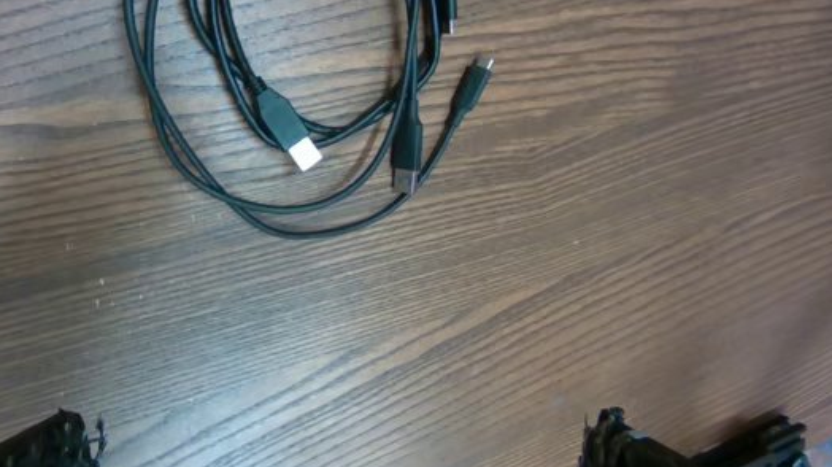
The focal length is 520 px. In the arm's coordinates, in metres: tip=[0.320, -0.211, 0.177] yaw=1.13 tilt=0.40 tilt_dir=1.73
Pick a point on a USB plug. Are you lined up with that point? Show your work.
USB plug: pixel (277, 113)
Where the gripper would land: (225, 244)
Gap right in the image ≈ 0.025 m
Gap up in the image ≈ 0.065 m
Image right, in the arm's axes = (cos(yaw), sin(yaw)) = (cos(1.13), sin(1.13)) = (0.427, 0.904)
Image up, in the arm's axes = (-sin(yaw), cos(yaw)) = (-0.904, 0.427)
Move = gap right × image right + gap up × image up = 0.025 × (0.427, 0.904) + 0.065 × (-0.904, 0.427) = (-0.048, 0.050) m
New position = tip + move = (0.320, -0.211) + (-0.048, 0.050) = (0.272, -0.161) m
Length of the move = √((-0.048)² + 0.050²) = 0.069 m
Lined up (within 0.02 m)? 0.069 ≥ 0.02, so no
